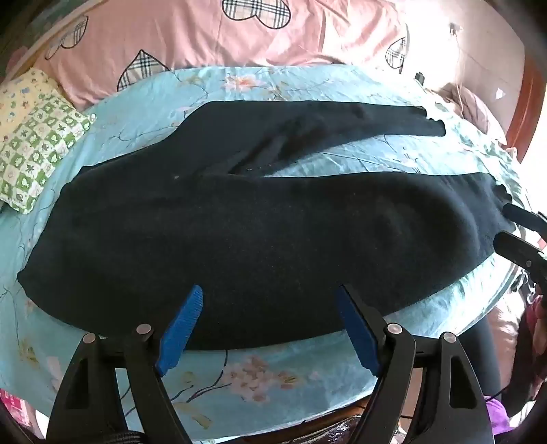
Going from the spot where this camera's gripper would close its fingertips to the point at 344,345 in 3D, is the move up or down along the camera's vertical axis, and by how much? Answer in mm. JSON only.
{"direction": "down", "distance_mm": 42}

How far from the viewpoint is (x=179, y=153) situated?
0.772ft

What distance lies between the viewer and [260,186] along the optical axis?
0.673 ft

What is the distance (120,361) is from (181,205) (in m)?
0.169

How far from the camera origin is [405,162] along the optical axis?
0.683 feet

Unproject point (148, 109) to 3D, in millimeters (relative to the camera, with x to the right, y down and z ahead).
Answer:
(-313, -314, 417)

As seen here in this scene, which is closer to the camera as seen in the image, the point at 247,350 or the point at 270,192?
the point at 247,350

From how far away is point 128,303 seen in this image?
15.2 cm

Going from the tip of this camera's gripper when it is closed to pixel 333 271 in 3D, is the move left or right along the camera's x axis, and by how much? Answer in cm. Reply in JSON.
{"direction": "right", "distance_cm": 4.8}

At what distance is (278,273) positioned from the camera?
0.506ft

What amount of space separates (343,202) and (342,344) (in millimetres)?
119

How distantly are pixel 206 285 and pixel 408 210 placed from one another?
185mm

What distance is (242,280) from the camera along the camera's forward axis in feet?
0.509

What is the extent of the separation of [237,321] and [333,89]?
469 mm

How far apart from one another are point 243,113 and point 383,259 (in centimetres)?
25.3

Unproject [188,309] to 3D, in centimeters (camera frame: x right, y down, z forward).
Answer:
(-3.8, 3.8, 9.0)

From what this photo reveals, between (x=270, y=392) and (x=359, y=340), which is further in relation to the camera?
(x=270, y=392)

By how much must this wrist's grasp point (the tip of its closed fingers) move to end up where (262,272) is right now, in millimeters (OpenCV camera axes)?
(-5, -3, 26)

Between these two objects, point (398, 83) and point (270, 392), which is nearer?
point (270, 392)

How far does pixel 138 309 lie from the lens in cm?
14.9

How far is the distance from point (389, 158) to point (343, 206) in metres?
0.110

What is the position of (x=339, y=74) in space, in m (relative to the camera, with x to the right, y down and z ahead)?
(0.197, -0.431, 0.442)

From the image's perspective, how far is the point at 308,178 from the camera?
205 millimetres

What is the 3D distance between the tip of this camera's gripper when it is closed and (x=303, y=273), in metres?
0.033

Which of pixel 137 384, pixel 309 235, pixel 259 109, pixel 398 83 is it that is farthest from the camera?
pixel 398 83

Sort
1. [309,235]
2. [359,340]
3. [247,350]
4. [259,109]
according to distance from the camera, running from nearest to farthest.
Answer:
1. [359,340]
2. [247,350]
3. [309,235]
4. [259,109]

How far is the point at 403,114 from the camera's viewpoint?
27.2cm
